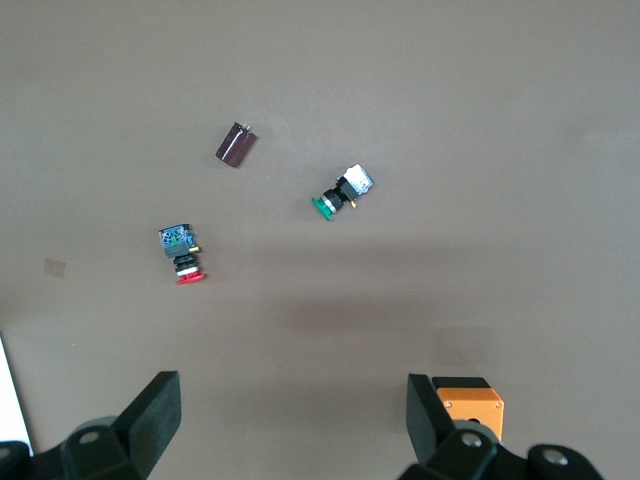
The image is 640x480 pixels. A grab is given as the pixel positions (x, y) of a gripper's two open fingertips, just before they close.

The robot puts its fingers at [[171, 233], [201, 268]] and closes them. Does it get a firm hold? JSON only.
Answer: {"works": false, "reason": "too_narrow"}

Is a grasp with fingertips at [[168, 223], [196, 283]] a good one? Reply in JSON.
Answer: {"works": true}

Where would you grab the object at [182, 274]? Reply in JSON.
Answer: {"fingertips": [[167, 260], [206, 242]]}

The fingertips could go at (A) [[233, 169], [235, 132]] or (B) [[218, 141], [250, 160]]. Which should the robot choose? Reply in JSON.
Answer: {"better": "B", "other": "finger_hits_object"}

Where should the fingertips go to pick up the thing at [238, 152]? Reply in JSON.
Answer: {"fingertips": [[221, 135], [253, 156]]}

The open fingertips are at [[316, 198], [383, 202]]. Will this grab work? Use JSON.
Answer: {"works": false, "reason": "finger_hits_object"}

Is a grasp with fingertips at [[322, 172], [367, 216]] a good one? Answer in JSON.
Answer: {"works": true}

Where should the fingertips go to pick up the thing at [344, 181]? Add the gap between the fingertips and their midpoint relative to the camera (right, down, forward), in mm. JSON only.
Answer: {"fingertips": [[330, 176], [359, 213]], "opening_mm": 62, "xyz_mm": [29, -62, 512]}

